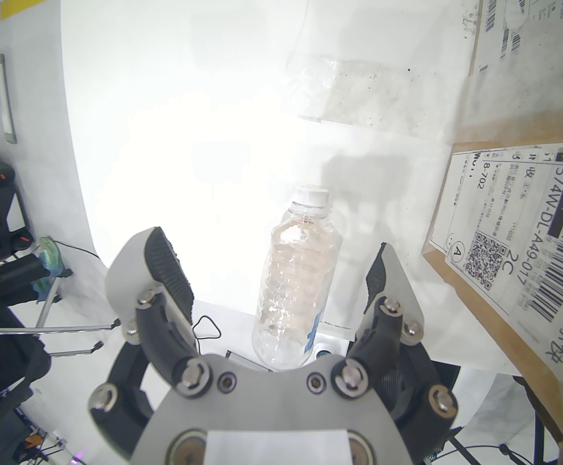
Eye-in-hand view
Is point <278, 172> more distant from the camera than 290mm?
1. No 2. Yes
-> 1.
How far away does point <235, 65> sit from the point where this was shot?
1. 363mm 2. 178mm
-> 2.
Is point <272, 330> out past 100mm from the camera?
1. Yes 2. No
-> 1.
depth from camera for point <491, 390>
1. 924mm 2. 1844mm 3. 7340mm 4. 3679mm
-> 1.
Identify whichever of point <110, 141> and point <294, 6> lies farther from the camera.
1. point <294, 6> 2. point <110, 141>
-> 2.
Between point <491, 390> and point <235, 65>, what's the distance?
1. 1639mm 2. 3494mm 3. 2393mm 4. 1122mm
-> 1.
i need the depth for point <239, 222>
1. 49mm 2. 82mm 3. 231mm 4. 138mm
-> 3.
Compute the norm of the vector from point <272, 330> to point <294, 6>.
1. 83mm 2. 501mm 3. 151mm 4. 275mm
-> 4.
